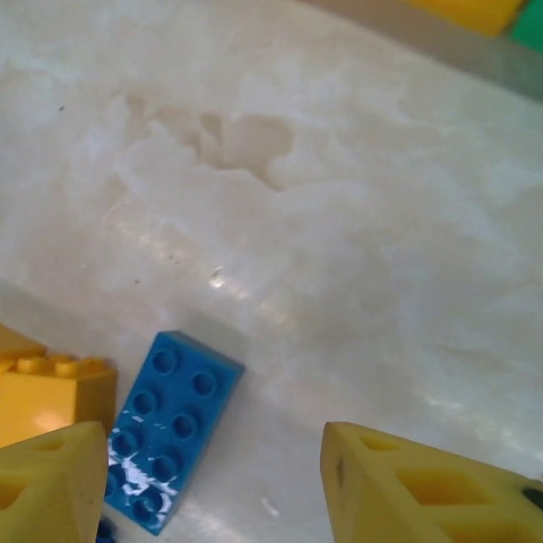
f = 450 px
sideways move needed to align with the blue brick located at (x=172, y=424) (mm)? Left: 14 mm.
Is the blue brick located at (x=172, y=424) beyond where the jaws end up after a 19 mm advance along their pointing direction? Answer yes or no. Yes.
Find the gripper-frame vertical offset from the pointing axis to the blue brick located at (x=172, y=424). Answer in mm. Down: 40 mm.
